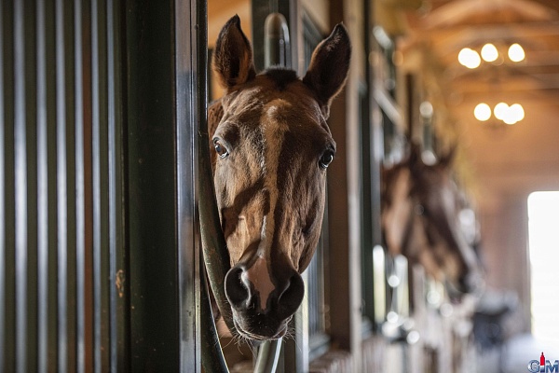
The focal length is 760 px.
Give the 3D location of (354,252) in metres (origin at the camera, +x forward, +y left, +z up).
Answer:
(4.00, -0.39, -0.34)

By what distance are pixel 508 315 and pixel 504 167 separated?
4391 millimetres

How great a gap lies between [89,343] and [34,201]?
322 mm

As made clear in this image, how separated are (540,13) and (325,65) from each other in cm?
632

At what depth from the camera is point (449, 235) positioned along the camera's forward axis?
5.29 m

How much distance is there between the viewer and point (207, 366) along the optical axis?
5.25 feet

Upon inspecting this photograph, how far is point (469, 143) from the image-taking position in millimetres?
16672

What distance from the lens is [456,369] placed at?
9336 millimetres

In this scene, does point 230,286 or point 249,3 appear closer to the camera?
point 230,286

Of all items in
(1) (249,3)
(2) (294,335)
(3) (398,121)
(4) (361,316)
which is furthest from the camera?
(3) (398,121)

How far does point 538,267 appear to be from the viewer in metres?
17.6

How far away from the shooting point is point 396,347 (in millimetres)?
5305

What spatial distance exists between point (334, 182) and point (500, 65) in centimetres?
806

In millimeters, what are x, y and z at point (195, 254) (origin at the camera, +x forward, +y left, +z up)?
(1636, 181, -145)

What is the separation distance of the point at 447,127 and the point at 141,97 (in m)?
11.4

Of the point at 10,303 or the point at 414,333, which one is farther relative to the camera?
the point at 414,333

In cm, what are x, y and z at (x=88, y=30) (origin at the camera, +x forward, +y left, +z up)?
(165, 41, 34)

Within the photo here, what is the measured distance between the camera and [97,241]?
5.31ft

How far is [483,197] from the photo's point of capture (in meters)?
17.1

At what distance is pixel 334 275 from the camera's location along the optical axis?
3.88 metres

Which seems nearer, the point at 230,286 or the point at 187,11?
the point at 230,286

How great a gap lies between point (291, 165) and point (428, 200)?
12.1ft

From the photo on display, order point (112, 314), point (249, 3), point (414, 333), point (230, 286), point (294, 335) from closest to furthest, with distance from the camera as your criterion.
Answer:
point (230, 286) → point (112, 314) → point (294, 335) → point (249, 3) → point (414, 333)
